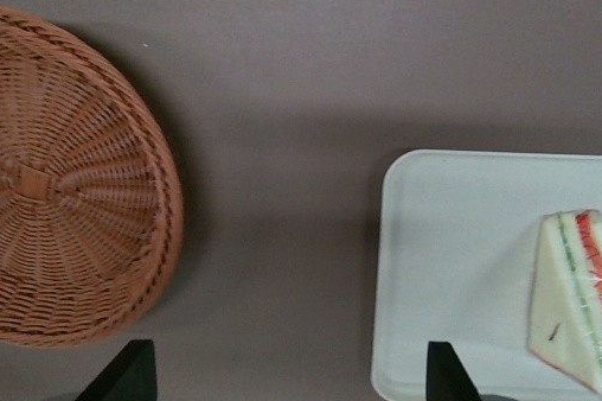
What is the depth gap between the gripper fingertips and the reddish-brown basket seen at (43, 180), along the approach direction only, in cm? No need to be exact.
Estimated 26 cm.

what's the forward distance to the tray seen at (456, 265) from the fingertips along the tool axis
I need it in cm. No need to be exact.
26 cm along the approach axis.

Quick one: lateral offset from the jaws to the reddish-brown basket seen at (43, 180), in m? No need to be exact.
0.25 m to the left, approximately.

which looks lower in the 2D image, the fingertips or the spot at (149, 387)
In the 2D image, the spot at (149, 387) appears lower than the fingertips.

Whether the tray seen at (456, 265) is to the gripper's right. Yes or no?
Yes

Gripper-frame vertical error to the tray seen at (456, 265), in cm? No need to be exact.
The gripper should go 5 cm down.

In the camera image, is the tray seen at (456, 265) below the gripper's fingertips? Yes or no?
No.

